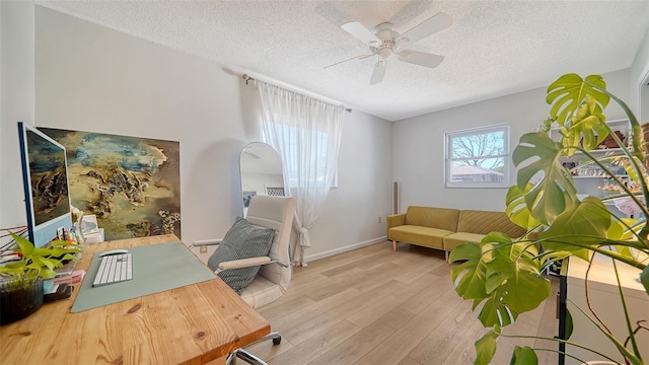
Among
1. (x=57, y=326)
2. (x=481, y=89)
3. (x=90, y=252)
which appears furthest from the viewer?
(x=481, y=89)

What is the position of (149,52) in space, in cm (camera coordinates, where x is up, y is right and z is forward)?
(123, -165, 225)

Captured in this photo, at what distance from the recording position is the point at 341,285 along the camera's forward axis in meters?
2.68

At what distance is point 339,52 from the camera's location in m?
2.39

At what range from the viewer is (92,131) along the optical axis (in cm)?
200

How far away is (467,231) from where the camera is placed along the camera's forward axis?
370cm

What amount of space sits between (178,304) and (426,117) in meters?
4.69

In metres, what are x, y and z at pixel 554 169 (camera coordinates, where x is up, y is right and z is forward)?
(0.03, 0.49, 0.51)

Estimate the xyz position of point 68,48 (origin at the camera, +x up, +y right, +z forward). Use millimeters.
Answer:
(1063, -2026, 1889)

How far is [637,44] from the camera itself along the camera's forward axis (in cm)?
224

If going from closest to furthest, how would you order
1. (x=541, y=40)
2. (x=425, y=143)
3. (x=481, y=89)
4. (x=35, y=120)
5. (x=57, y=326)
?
(x=57, y=326)
(x=35, y=120)
(x=541, y=40)
(x=481, y=89)
(x=425, y=143)

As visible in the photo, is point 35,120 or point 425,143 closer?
point 35,120

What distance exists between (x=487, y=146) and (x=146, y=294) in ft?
15.0

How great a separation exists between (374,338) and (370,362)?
250 millimetres

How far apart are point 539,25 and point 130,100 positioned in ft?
11.8

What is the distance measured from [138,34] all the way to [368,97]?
2.79 meters

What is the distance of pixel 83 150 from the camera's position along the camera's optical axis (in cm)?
196

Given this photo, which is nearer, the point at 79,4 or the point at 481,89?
the point at 79,4

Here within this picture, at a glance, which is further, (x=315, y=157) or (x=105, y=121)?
(x=315, y=157)

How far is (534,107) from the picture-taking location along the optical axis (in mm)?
3318

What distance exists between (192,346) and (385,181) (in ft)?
15.1

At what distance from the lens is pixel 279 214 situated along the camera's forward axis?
162 cm

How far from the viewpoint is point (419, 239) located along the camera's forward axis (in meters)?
3.75
